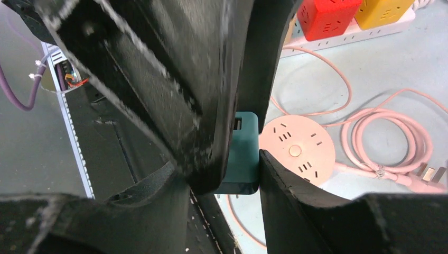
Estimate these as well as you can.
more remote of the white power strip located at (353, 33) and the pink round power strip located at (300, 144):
white power strip
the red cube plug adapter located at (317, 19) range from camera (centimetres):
30.1
